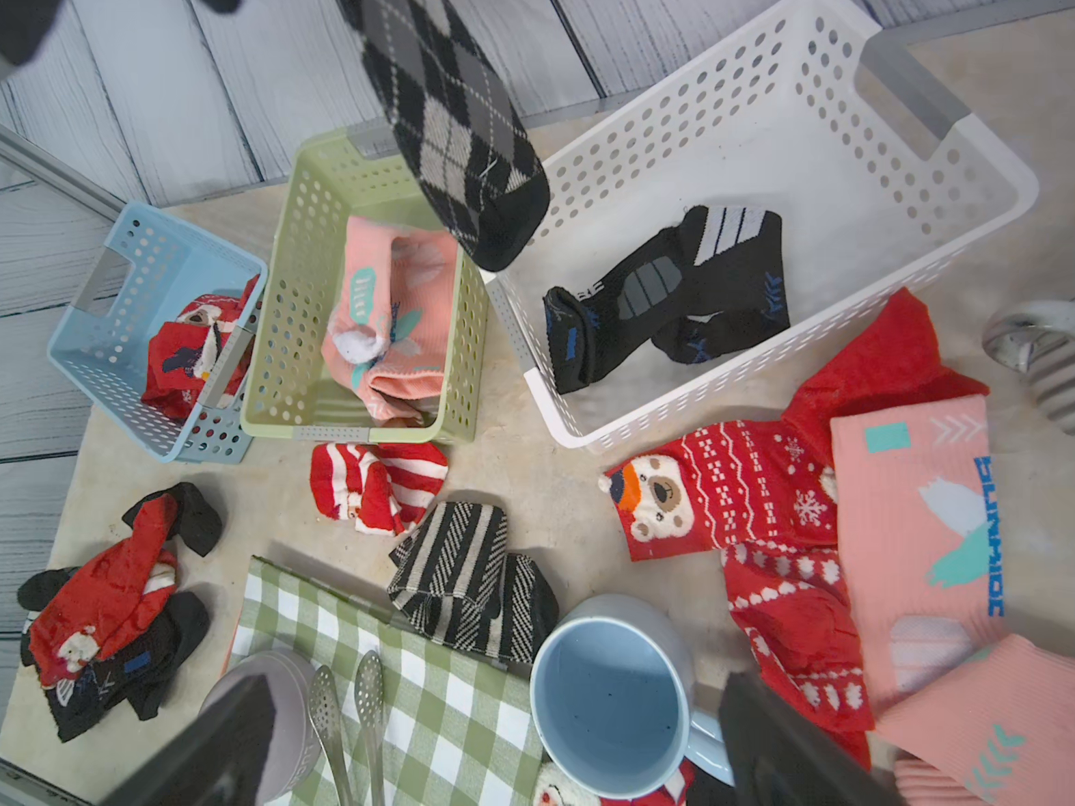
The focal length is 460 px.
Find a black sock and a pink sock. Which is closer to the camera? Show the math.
Black sock: at (702, 269), depth ≈ 35.0 cm
Pink sock: at (916, 500), depth ≈ 27.1 cm
Comparison: 27.1 < 35.0
Closer to the camera: pink sock
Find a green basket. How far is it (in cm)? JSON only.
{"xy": [297, 403], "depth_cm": 46.8}
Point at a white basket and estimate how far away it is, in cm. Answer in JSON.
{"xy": [757, 126], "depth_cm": 38.7}
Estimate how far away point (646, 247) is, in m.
0.385
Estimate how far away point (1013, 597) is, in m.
0.275
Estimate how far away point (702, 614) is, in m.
0.328
